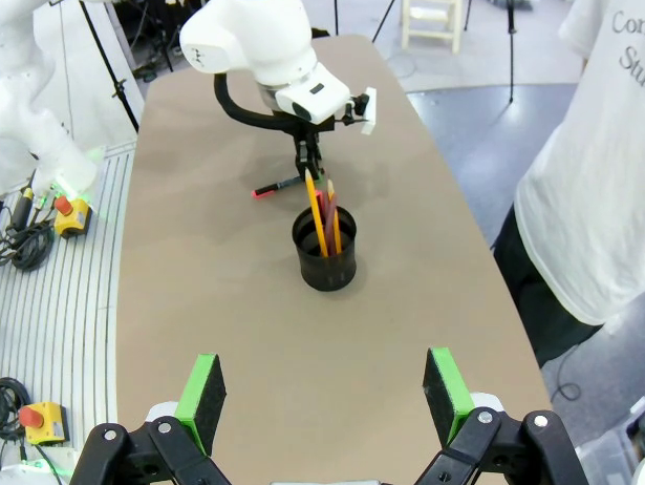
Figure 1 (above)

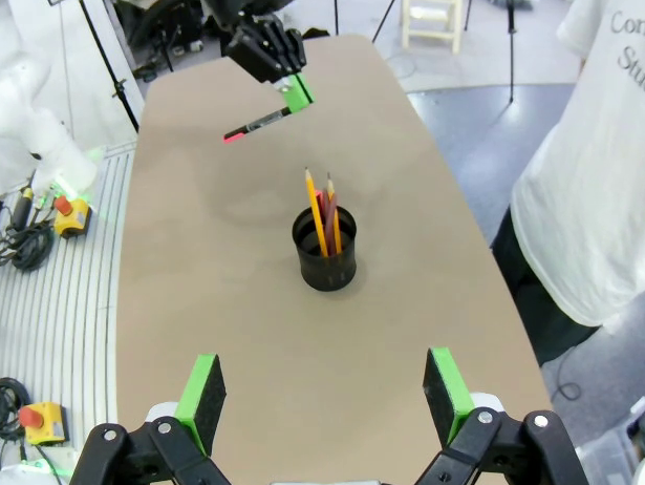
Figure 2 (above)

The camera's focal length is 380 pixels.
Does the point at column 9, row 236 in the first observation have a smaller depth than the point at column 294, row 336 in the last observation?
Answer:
No.
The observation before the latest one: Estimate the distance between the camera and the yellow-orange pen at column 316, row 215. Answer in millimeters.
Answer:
480
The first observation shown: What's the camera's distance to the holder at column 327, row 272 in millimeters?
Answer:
500
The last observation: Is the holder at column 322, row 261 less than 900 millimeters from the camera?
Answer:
Yes.
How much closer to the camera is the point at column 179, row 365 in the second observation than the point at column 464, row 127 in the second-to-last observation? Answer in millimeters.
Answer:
1608
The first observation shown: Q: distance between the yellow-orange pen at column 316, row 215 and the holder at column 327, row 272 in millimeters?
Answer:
77
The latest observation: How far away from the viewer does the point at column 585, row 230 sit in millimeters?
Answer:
511
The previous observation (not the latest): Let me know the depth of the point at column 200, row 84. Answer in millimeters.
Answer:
861
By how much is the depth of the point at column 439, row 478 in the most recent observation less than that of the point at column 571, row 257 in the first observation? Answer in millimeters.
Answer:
491
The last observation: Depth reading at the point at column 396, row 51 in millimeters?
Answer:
2589
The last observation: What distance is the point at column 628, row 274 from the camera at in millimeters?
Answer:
471
